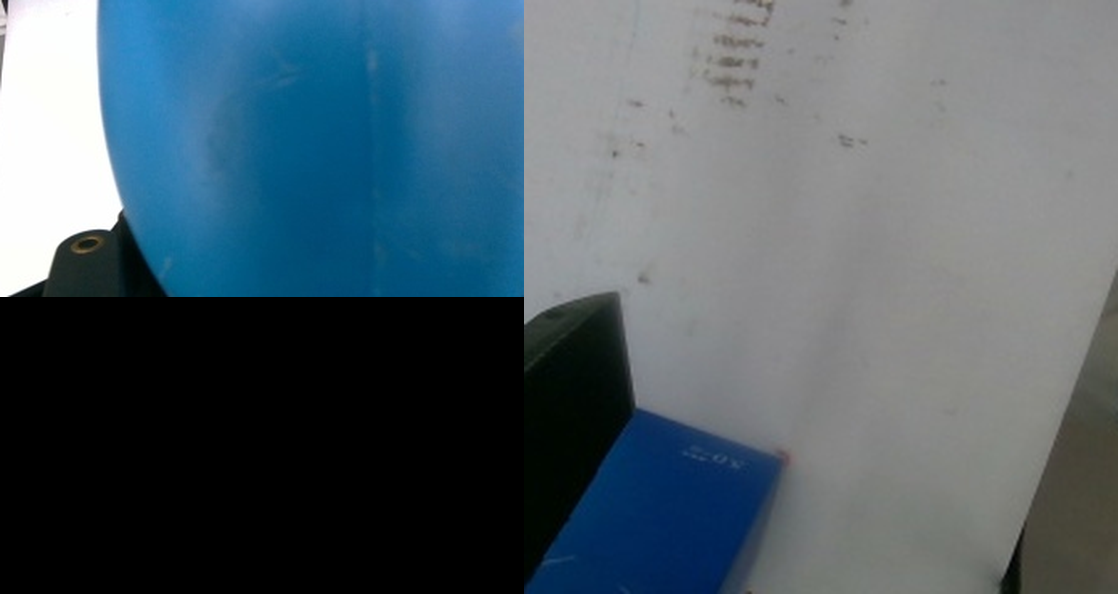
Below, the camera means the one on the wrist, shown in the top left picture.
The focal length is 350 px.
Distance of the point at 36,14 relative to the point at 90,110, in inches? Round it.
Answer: About 7 inches.
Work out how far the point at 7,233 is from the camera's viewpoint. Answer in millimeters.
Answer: About 198 millimeters.
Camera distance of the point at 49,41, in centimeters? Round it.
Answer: About 32 centimeters.
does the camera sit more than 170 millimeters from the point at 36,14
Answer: Yes.
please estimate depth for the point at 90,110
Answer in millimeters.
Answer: About 261 millimeters.
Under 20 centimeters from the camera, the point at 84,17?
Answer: No.
